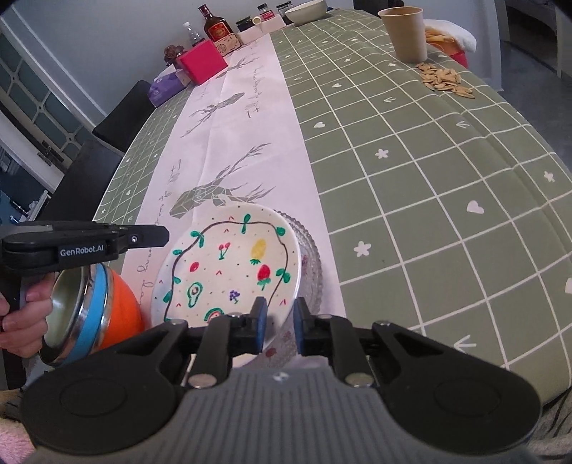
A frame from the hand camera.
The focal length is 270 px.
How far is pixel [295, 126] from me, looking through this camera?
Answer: Its depth is about 334 mm.
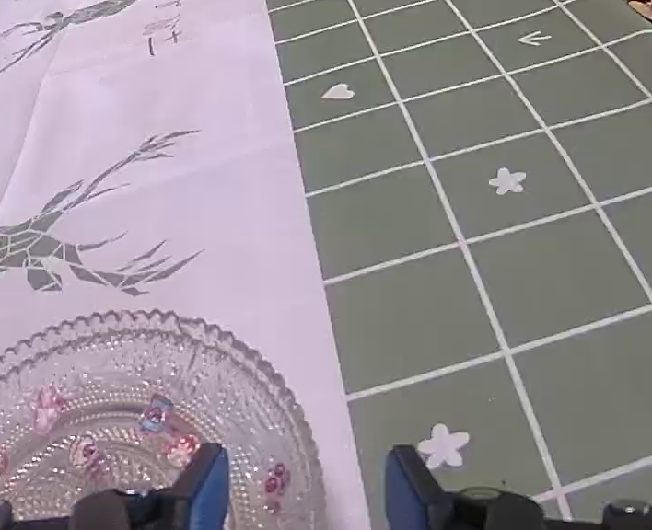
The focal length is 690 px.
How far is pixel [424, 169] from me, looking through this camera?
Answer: Its depth is about 261 mm.
